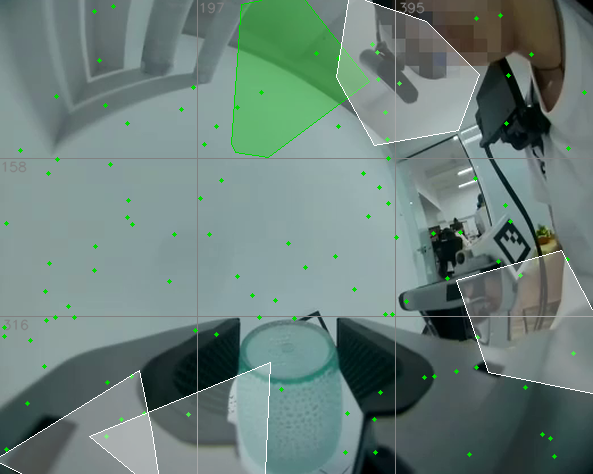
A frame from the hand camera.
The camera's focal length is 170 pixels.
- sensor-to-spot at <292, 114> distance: 35.1 inches.
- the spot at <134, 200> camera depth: 13.7 inches.
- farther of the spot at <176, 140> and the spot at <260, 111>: The spot at <260, 111>.
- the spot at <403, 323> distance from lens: 41.3 inches.
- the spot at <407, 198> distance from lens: 60.1 inches.
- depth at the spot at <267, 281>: 21.6 inches.
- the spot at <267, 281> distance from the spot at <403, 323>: 43.6 inches.
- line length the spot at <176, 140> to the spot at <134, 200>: 10.1 inches.
